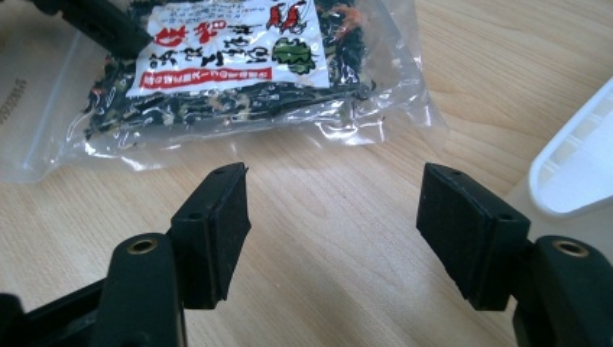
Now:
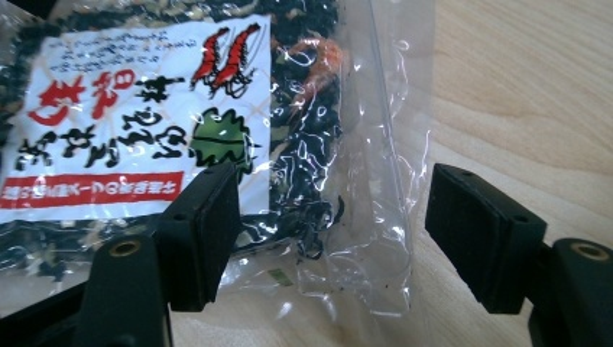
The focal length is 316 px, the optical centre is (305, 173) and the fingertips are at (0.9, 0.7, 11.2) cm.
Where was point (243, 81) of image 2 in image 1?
[300, 27]
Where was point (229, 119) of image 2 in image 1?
[295, 43]
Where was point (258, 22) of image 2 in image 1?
out of view
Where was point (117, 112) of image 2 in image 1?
[219, 39]
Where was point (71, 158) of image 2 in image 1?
[191, 61]
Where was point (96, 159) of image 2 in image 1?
[207, 62]
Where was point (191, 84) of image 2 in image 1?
[266, 27]
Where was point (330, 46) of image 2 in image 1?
[353, 10]
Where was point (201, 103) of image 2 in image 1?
[275, 36]
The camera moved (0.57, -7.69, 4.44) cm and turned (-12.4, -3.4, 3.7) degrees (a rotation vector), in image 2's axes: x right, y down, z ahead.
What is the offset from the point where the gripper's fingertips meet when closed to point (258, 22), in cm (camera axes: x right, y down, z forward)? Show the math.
In image 1: out of view, so can't triangulate
Depth by eye ≈ 14.7 cm
Right of the camera = (x - centre x) × depth / focal length = (258 - 305) × 14.7 / 316 = -2.2 cm
Down from the camera = (y - centre y) × depth / focal length = (22 - 173) × 14.7 / 316 = -7.0 cm
From the fingertips = (right, down, depth) - fingertips = (-2.2, -7.0, 14.7) - (0.9, 0.7, 11.2) = (-3.1, -7.7, 3.5) cm
If I closed now, would that point be between the fingertips? no
